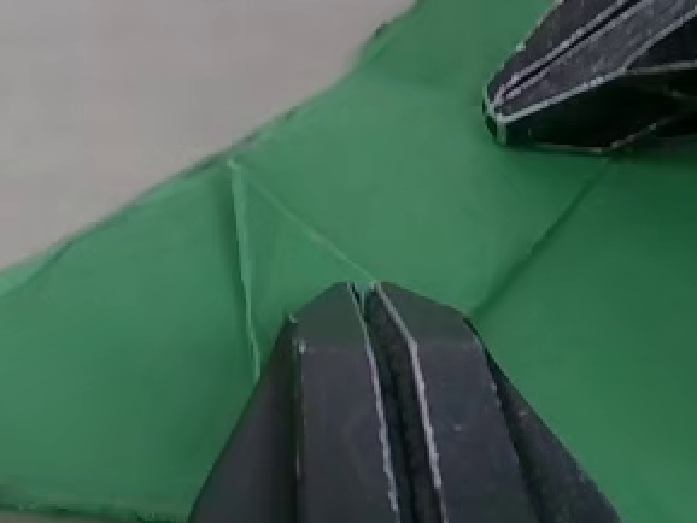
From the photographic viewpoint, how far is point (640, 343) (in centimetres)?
13.2

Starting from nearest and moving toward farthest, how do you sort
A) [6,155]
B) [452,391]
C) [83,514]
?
[452,391] < [83,514] < [6,155]

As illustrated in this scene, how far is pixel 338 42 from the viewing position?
0.518 ft

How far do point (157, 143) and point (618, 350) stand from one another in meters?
0.070

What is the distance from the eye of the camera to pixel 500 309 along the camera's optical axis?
0.124 meters

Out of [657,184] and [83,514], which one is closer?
[83,514]

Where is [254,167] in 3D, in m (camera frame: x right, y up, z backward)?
(-0.013, 0.013, -0.133)

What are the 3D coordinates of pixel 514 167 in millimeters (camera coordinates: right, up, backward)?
(25, 14, -144)

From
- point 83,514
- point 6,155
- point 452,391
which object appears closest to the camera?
point 452,391

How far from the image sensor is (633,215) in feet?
0.480

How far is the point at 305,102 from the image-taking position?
145 mm

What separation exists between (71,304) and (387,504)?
0.058 m

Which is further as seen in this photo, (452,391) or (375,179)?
(375,179)

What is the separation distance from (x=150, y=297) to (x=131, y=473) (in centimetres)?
2.1

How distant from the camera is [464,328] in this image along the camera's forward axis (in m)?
0.079

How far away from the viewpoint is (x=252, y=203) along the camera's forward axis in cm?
11.8

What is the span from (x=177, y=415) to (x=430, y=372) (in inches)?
1.44

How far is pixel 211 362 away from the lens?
102mm

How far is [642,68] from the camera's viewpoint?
13.3cm

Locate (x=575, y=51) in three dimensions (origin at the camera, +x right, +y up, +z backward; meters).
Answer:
(0.033, 0.031, -0.142)

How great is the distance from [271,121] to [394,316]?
67 millimetres

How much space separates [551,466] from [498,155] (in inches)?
3.29
